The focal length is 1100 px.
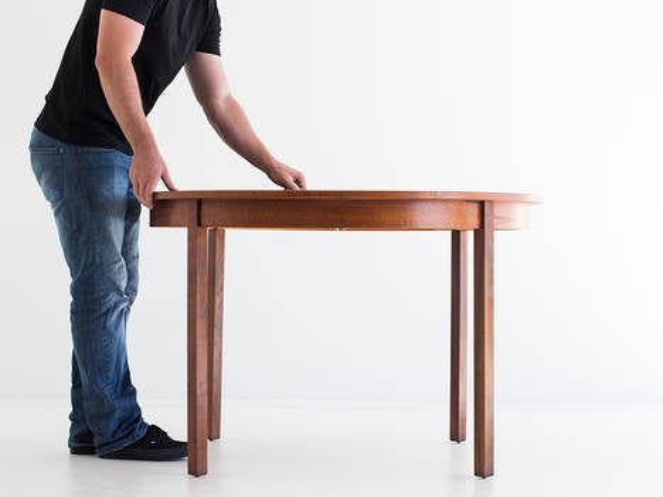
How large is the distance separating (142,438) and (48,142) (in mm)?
750

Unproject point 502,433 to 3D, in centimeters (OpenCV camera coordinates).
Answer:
(49, 53, 315)

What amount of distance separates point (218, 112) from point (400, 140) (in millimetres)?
1003

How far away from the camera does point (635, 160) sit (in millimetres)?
3759

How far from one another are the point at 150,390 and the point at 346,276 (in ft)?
2.53

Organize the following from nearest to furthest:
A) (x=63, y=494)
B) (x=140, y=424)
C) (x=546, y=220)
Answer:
(x=63, y=494)
(x=140, y=424)
(x=546, y=220)

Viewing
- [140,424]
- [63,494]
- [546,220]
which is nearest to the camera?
[63,494]

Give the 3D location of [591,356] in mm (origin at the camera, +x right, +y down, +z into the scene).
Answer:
(887, 367, 3770)

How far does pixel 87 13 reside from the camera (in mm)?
2598

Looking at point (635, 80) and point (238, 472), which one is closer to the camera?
point (238, 472)

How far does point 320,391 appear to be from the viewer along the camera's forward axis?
12.4 feet

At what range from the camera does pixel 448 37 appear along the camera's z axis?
377 cm

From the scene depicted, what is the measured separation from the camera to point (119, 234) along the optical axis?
8.65 feet

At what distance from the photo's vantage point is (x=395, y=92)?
3.77m

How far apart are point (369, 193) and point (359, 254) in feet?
4.80

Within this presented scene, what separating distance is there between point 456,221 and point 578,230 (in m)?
1.45

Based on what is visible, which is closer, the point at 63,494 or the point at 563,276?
the point at 63,494

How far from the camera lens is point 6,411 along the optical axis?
11.6ft

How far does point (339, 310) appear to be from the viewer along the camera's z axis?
378 centimetres

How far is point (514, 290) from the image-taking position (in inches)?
149

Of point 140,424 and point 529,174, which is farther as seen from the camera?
point 529,174

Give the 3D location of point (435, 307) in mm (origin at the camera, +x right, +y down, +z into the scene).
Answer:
(355, 203, 3771)

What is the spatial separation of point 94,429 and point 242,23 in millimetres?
1641
